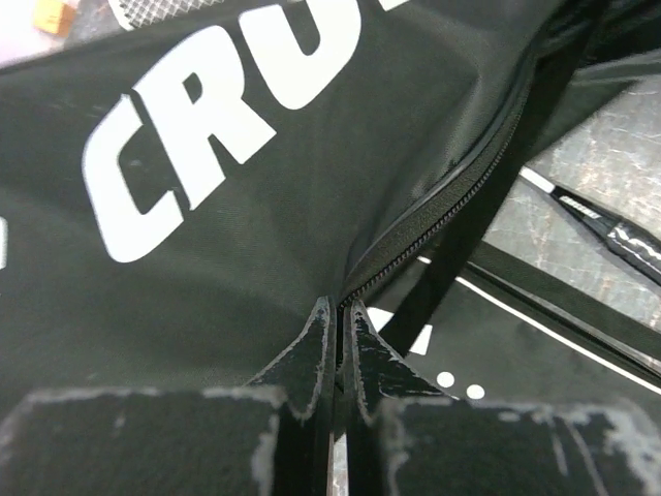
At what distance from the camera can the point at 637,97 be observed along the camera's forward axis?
30.3 cm

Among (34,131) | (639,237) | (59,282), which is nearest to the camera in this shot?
(639,237)

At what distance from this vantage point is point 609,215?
11.83 inches

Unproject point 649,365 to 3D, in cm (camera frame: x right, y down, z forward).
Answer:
(22.6, 8.3, 30.4)

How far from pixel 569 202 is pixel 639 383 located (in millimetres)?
134

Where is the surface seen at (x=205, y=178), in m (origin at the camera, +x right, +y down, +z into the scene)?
(-0.087, -0.049, 0.315)

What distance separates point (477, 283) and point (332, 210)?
4.98 inches

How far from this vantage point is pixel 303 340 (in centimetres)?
10.3

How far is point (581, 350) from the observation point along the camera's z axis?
307mm

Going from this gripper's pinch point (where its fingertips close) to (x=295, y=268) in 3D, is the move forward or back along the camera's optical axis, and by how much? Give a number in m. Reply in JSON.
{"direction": "forward", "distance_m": 0.150}

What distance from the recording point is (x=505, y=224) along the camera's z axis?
1.099 feet

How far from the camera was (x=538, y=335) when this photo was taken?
319 millimetres

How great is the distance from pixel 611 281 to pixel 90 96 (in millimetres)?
411

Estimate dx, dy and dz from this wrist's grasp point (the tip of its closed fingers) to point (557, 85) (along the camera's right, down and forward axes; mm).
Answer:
(84, -82, 19)

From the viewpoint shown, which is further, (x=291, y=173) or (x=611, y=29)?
(x=291, y=173)

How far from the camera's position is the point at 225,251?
1.001 ft

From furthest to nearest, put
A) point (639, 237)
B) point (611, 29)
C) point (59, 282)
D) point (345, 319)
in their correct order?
point (59, 282) → point (639, 237) → point (611, 29) → point (345, 319)

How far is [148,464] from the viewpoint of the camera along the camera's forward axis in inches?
1.21

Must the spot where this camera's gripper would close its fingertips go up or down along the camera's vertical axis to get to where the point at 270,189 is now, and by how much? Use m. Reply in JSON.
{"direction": "up", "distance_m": 0.059}

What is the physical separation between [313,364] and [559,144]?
30.5 centimetres

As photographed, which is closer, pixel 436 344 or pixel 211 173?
pixel 211 173

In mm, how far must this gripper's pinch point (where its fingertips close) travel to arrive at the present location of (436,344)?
218

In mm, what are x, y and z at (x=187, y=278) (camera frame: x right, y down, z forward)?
(-96, 21, 304)

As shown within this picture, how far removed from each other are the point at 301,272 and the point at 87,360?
0.505 ft

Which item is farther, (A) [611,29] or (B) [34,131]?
(B) [34,131]

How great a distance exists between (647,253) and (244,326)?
276mm

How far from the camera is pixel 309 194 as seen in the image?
300mm
